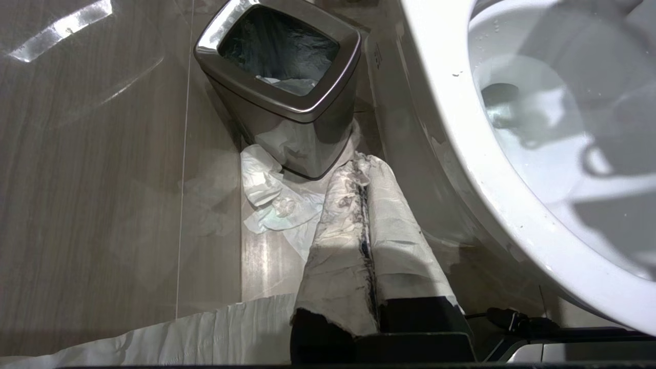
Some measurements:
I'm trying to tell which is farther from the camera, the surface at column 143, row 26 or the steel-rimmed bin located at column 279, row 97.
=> steel-rimmed bin located at column 279, row 97
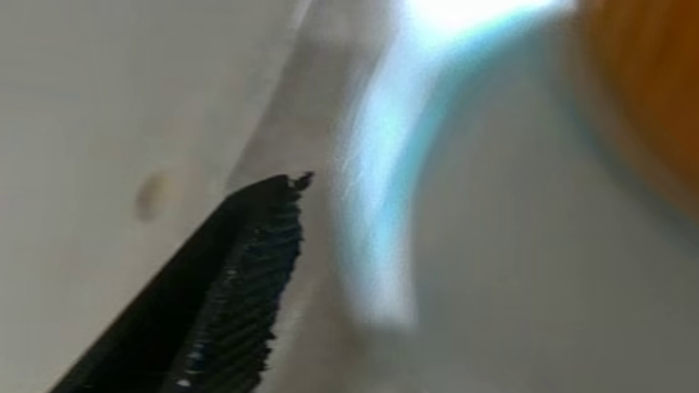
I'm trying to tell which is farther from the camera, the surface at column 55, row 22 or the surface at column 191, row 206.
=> surface at column 191, row 206
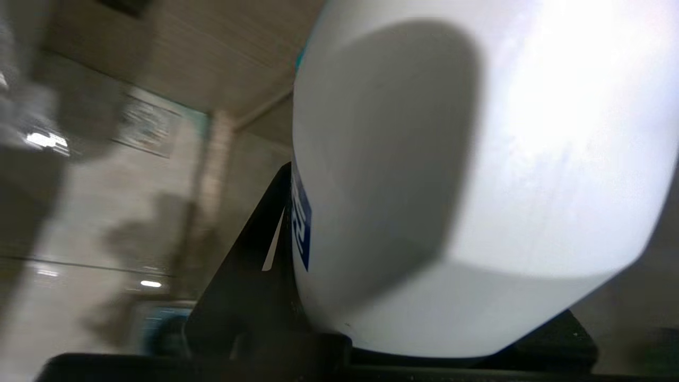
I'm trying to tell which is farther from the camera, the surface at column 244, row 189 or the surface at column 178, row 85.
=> surface at column 244, row 189
